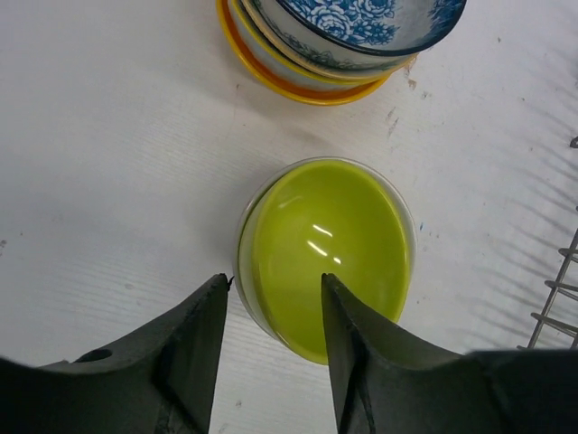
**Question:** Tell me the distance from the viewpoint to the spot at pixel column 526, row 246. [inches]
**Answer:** about 12.8 in

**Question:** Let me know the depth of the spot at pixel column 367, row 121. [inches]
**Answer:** about 11.0 in

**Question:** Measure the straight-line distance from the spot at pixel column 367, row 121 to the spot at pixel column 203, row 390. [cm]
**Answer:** about 23.4 cm

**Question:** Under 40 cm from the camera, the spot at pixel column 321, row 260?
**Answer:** yes

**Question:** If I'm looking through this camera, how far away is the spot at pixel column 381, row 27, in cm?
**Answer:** about 20.0 cm

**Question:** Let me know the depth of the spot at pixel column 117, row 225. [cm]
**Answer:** about 23.7 cm

